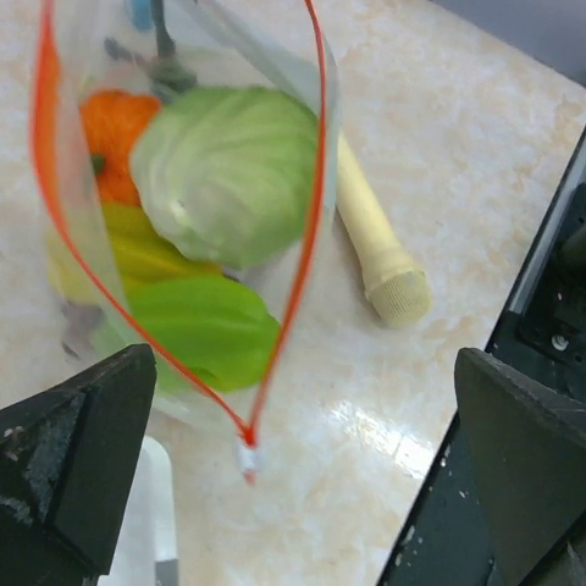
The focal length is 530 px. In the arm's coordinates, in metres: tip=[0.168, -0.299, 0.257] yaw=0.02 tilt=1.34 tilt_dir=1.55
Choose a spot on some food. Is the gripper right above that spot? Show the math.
Food: at (225, 149)
Going straight down, the gripper lands at: (244, 478)
Offset right in the picture ≈ -0.027 m
Offset up in the picture ≈ 0.108 m
Picture right, in the arm's axes = (cos(yaw), sin(yaw)) = (cos(0.02), sin(0.02)) = (1.000, 0.020)
Picture up, in the arm's axes = (-sin(yaw), cos(yaw)) = (-0.020, 1.000)
Move = offset right × picture right + offset up × picture up = -0.027 × (1.000, 0.020) + 0.108 × (-0.020, 1.000) = (-0.029, 0.107) m
New position = tip + move = (0.168, -0.299) + (-0.029, 0.107) = (0.139, -0.192) m
Distance to move = √((-0.029)² + 0.107²) = 0.111 m
Lined up (within 0.02 m)? 0.111 ≥ 0.02, so no
